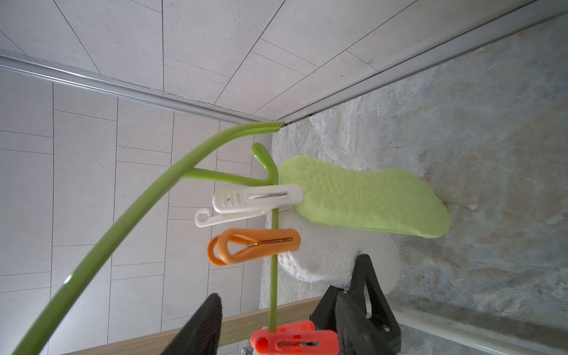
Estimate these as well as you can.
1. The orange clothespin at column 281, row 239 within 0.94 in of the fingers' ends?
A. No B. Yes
A
